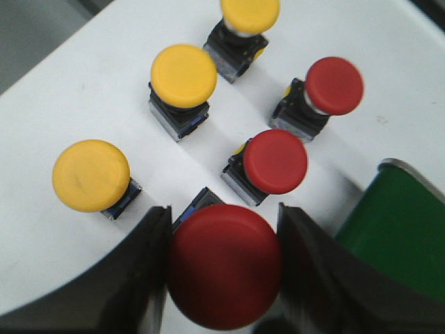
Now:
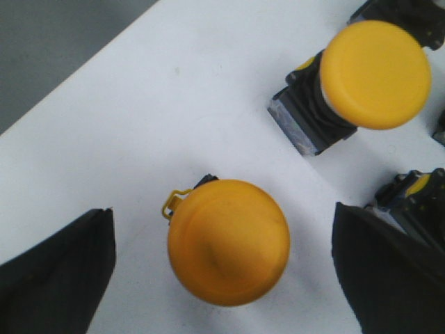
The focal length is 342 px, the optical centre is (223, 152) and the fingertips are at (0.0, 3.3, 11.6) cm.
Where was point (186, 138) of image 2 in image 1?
[89, 135]
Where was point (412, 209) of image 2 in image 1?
[232, 164]
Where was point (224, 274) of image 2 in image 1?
[85, 191]
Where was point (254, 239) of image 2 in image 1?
[104, 170]
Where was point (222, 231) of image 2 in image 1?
[85, 167]
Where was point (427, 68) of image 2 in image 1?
[213, 69]
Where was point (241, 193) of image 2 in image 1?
[98, 145]
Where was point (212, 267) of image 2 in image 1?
[78, 187]
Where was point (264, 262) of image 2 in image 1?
[110, 183]
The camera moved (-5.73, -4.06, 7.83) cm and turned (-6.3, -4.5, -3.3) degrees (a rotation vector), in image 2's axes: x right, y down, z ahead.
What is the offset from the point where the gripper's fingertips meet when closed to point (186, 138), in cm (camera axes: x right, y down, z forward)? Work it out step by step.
In image 1: (89, 135)
Lens distortion: small
With the camera's turn undone = (89, 135) rotated by (6.3, 4.5, 3.3) degrees = (120, 91)
Shift in x = 120 - 186 = -66 px
Pixels from centre = 120 - 223 = -103 px
Depth = (focal length · move right - pixels from centre · move ahead) / shift = (342 · (-5.73) - (-103) · 7.83) / (-66) = (-1959.66 - (-806.49)) / (-66) = -1153.17 / (-66) = 17.5 cm
Right of the camera = (x - centre x) · depth / focal length = (186 - 223) · 17.5 / 342 = -1.9 cm
Down from the camera = (y - centre y) · depth / focal length = (138 - 152) · 17.5 / 342 = -0.7 cm
Offset = (right, down, depth) - fingertips = (-1.9, -0.7, 17.5) - (0.0, 3.3, 11.6) = (-1.9, -4.0, 5.9) cm
Between the fingers? no
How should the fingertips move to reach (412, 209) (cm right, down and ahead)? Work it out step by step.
In image 1: (232, 164)
Lens distortion: small
With the camera's turn undone = (232, 164) rotated by (6.3, 4.5, 3.3) degrees = (259, 128)
Shift in x = 259 - 412 = -153 px
Pixels from centre = 259 - 223 = 36 px
Depth = (focal length · move right - pixels from centre · move ahead) / shift = (342 · (-5.73) - 36 · 7.83) / (-153) = (-1959.66 - 281.88) / (-153) = -2241.54 / (-153) = 14.7 cm
Right of the camera = (x - centre x) · depth / focal length = (412 - 223) · 14.7 / 342 = 8.1 cm
Down from the camera = (y - centre y) · depth / focal length = (209 - 152) · 14.7 / 342 = 2.4 cm
Offset = (right, down, depth) - fingertips = (8.1, 2.4, 14.7) - (0.0, 3.3, 11.6) = (8.1, -0.9, 3.1) cm
Between the fingers? no
